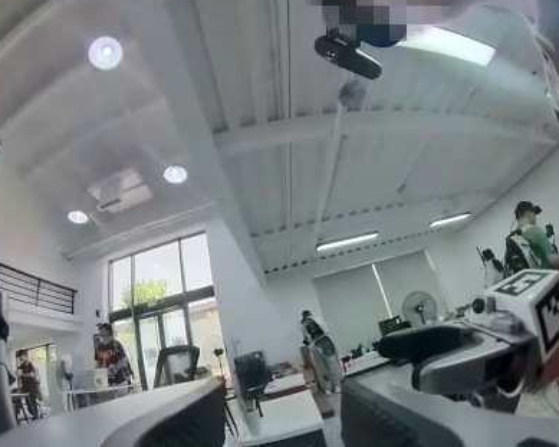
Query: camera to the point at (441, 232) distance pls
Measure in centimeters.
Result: 568.6 centimeters
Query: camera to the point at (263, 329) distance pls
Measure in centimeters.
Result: 441.2 centimeters
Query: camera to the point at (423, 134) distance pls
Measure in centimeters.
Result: 234.2 centimeters
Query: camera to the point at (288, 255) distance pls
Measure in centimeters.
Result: 455.5 centimeters
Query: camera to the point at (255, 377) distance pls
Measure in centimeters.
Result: 350.0 centimeters
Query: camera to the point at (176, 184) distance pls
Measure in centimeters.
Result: 534.2 centimeters
